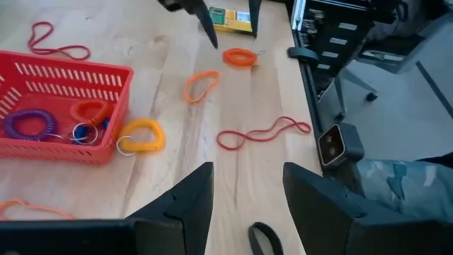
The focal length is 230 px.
To shift the view from the purple coil seen at (27, 113) toward the orange coil seen at (211, 73), should the camera pan right or left?
A) right B) left

A)

Would the NumPy slice img[:, :img.shape[1] // 2] include the red basket seen at (46, 83)?
A) no B) yes

B)

Moving the red basket seen at (46, 83) away from the photo's centre by pulling: which side is the puller on, left or right?
A) left B) right

A)

